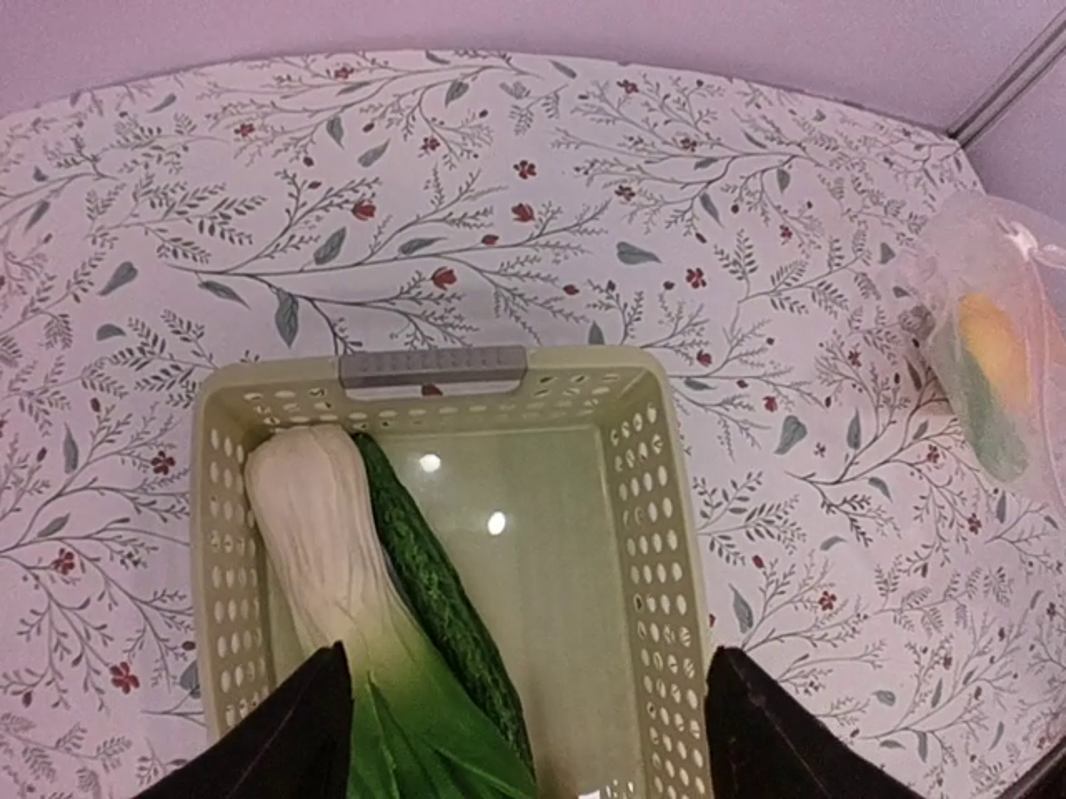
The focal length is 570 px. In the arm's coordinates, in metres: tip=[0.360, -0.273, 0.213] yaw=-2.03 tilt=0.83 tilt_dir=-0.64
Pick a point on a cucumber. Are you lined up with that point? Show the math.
Cucumber: at (430, 583)
Spot straight below the gripper: (462, 631)
Error right in the image ≈ -0.016 m
Error up in the image ≈ 0.022 m
Image right, in the arm's axes = (cos(yaw), sin(yaw)) = (cos(-2.03), sin(-2.03)) = (-0.443, -0.896)
Image up, in the arm's axes = (-sin(yaw), cos(yaw)) = (0.896, -0.443)
Move = error right * image right + error up * image up = -0.016 * (-0.443, -0.896) + 0.022 * (0.896, -0.443) = (0.027, 0.005) m
Goal = tip + move = (0.360, -0.273) + (0.027, 0.005) = (0.387, -0.268) m
Length of the move = sqrt(0.027^2 + 0.005^2) = 0.027 m
Lined up (within 0.02 m)? 0.027 >= 0.02, so no
